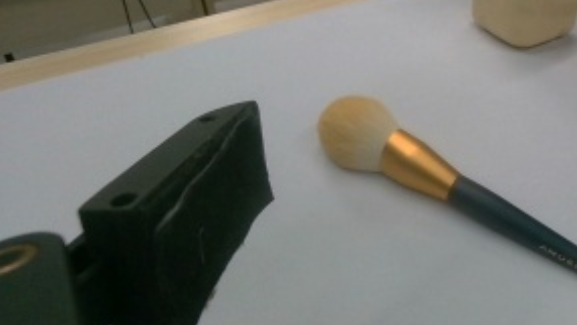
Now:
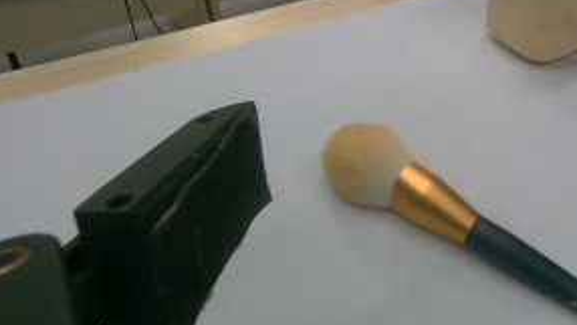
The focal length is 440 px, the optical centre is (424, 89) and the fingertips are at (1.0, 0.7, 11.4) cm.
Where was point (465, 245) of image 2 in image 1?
[447, 201]
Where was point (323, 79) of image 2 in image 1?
[318, 63]
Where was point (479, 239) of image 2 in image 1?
[459, 195]
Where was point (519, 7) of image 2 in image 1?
out of view
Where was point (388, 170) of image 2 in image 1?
[377, 136]
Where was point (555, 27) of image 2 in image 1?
[536, 13]
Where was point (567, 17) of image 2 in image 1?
[546, 4]
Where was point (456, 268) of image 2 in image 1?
[441, 224]
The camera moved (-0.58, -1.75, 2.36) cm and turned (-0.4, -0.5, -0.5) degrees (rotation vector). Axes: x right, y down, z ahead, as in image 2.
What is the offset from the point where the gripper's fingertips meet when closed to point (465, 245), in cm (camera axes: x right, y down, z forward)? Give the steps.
Match in image 1: (447, 201)
Lens distortion: small
With the camera's turn undone = (447, 201) rotated by (0.4, 0.5, 0.5) degrees = (450, 198)
Parallax in y = 198 − 245 = -47 px
Pixels from centre = 198 − 89 = 109 px
Depth = (focal length × move down − pixels from centre × move ahead) ÷ parallax = (440 × (-1.75) − 109 × 2.36) ÷ (-47) = (-770 − 257.24) ÷ (-47) = -1027.24 ÷ (-47) = 21.9 cm
Right of the camera = (x − centre x) × depth ÷ focal length = (465 − 424) × 21.9 ÷ 440 = 2.0 cm
Down from the camera = (y − centre y) × depth ÷ focal length = (245 − 89) × 21.9 ÷ 440 = 7.8 cm
Offset = (right, down, depth) − fingertips = (2.0, 7.8, 21.9) − (1.0, 0.7, 11.4) = (1.0, 7.1, 10.5) cm
Would closing now pinch that exact spot? no
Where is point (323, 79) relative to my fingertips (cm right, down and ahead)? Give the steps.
Match in image 1: (318, 63)
Lens distortion: small
With the camera's turn undone = (318, 63) rotated by (0.4, 0.5, 0.5) degrees = (322, 59)
Parallax in y = 59 − 79 = -20 px
Pixels from centre = 59 − 89 = -30 px
Depth = (focal length × move down − pixels from centre × move ahead) ÷ parallax = (440 × (-1.75) − (-30) × 2.36) ÷ (-20) = (-770 − (-70.8)) ÷ (-20) = -699.2 ÷ (-20) = 35.0 cm
Right of the camera = (x − centre x) × depth ÷ focal length = (323 − 424) × 35.0 ÷ 440 = -8.0 cm
Down from the camera = (y − centre y) × depth ÷ focal length = (79 − 89) × 35.0 ÷ 440 = -0.8 cm
Offset = (right, down, depth) − fingertips = (-8.0, -0.8, 35.0) − (1.0, 0.7, 11.4) = (-9.0, -1.5, 23.6) cm
Would closing now pinch that exact spot? no
